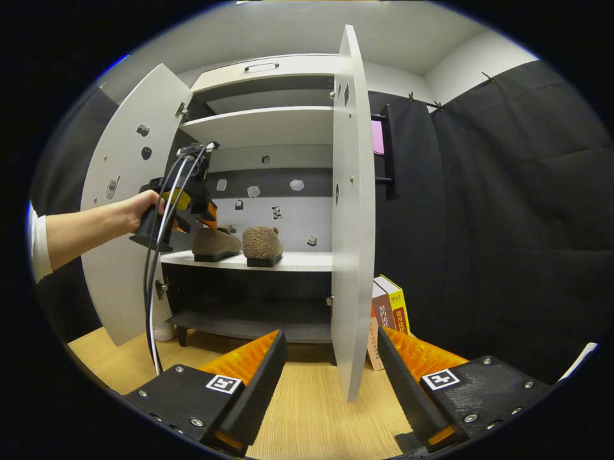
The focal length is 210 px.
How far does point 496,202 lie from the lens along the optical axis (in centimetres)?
61.1

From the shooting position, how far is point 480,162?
677mm

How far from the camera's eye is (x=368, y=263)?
0.181 m

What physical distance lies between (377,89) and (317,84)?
740 millimetres

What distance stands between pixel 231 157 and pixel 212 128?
205 millimetres

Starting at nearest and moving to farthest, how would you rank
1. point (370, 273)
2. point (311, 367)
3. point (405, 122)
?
point (370, 273) < point (311, 367) < point (405, 122)

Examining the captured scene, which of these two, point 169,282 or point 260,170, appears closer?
point 169,282

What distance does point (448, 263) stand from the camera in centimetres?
84.0

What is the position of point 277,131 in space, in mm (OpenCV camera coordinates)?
(-111, -385, 633)

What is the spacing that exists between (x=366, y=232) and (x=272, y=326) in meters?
0.424

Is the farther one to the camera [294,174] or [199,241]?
[294,174]

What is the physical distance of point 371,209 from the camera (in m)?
0.181

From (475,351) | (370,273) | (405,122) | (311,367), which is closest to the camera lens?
(370,273)

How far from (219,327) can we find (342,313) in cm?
35.4

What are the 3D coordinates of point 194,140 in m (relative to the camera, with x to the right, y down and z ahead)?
(-0.424, -0.374, 0.606)

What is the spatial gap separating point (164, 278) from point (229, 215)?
373 millimetres

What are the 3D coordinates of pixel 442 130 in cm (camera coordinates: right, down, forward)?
(76.2, -67.3, 85.5)

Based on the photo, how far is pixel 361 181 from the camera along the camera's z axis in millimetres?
183

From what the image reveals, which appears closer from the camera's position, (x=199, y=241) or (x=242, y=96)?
(x=199, y=241)

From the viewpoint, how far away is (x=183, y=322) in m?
0.425

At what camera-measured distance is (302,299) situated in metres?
0.666

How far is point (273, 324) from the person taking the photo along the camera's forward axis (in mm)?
478

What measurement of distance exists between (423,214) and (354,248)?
2.684 feet
